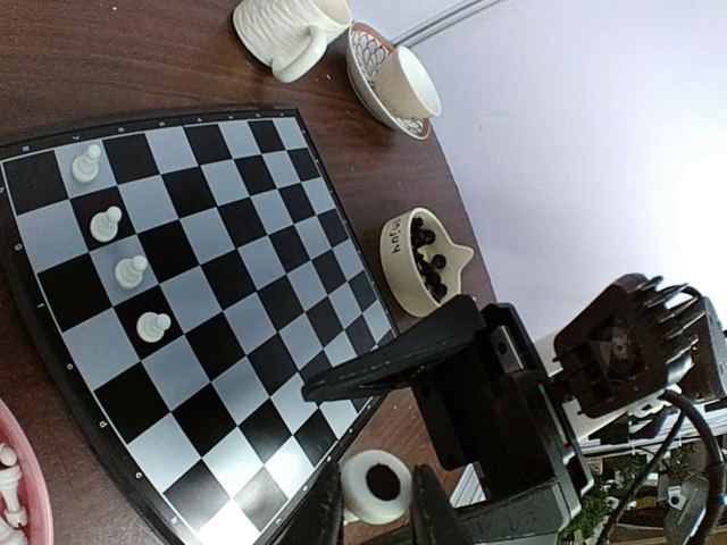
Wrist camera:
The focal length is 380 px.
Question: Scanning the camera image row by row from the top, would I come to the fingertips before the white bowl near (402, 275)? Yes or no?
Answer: No.

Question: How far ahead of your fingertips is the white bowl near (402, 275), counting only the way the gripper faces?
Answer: 31.1cm from the fingertips.

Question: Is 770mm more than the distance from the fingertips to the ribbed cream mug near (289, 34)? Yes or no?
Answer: yes

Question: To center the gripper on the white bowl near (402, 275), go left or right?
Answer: Right.

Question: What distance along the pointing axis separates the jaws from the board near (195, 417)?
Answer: Looks like 7.7cm.

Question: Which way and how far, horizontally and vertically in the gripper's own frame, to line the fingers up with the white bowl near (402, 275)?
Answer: You'd move 2.6cm right and 7.3cm down.

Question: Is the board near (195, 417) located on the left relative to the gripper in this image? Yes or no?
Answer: yes

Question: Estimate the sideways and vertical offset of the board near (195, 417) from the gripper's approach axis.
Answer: It's 10.1cm left and 5.9cm down in the gripper's frame.

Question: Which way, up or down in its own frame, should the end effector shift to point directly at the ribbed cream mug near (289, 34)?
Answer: It's up in the gripper's frame.

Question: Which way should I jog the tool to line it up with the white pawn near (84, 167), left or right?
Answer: Left, judging by the image.

